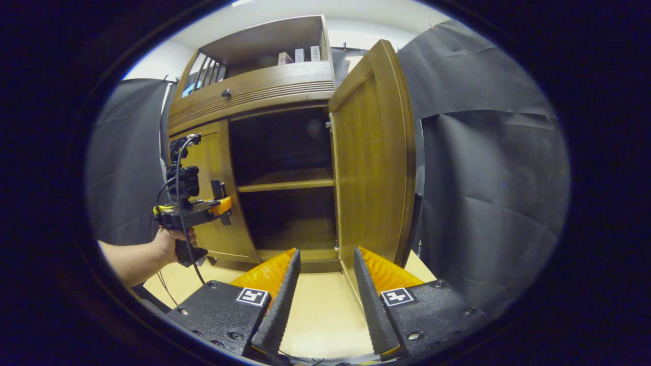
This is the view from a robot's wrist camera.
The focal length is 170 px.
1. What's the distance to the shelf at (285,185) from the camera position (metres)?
0.406 m.
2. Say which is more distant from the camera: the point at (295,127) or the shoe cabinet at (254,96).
The point at (295,127).
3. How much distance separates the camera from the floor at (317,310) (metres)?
0.349 m.
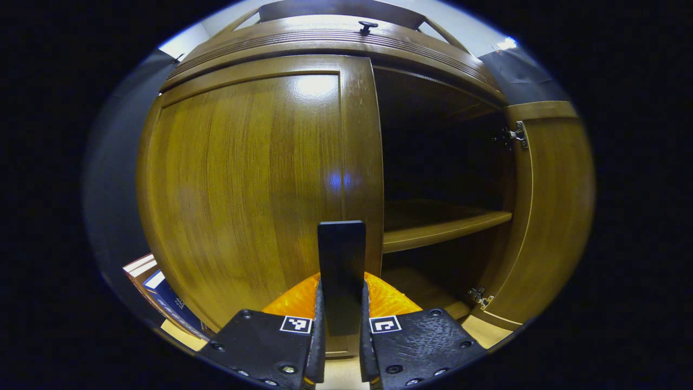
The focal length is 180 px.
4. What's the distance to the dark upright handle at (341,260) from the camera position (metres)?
0.104 m.
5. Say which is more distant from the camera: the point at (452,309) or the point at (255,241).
The point at (452,309).
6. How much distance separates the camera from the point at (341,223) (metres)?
0.102 m.
